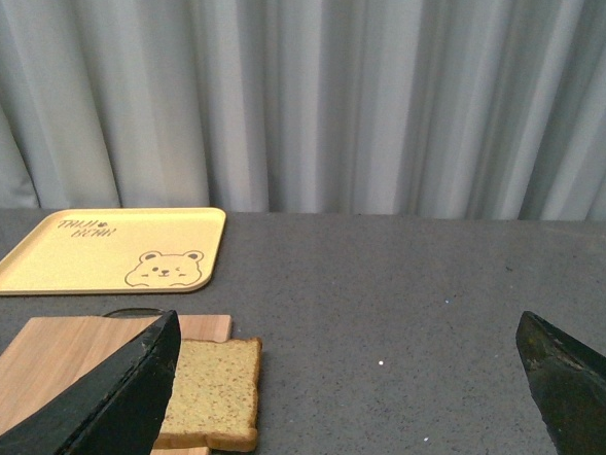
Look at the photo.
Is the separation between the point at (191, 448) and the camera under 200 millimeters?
No.
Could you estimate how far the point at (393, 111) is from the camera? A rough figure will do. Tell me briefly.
677 millimeters.
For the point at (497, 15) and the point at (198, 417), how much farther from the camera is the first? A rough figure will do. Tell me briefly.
Roughly 227 millimeters farther from the camera.
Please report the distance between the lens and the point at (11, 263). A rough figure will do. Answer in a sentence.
It's 610 millimeters away.
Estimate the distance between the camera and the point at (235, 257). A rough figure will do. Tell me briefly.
638 millimeters or so.
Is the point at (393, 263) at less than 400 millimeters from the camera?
No.
